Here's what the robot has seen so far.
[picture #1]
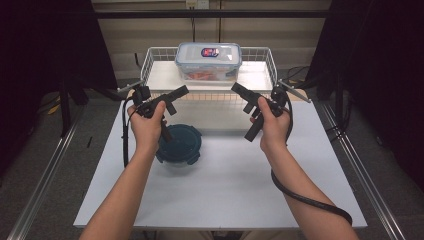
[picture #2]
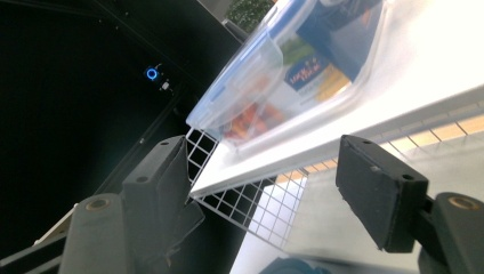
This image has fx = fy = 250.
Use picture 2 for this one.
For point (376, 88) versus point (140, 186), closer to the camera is point (140, 186).
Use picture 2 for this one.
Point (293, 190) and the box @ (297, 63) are three hundred seventy-one millimetres apart.
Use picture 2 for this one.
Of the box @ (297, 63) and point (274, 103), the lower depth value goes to the box @ (297, 63).
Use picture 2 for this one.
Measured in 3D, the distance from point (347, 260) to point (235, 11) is three thousand eight hundred sixty-five millimetres.
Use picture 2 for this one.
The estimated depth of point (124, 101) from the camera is one thousand three hundred eighty-five millimetres.
